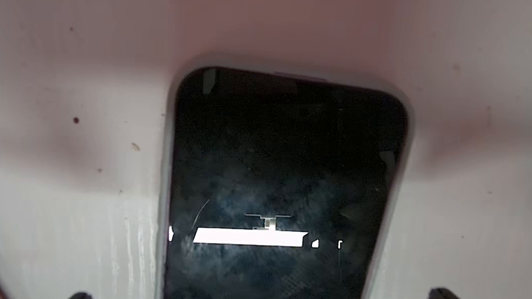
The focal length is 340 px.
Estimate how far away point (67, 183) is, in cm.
11.8
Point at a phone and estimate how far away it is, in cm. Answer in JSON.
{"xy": [286, 151], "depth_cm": 11.4}
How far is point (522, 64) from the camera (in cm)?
11.1
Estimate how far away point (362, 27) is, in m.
0.106
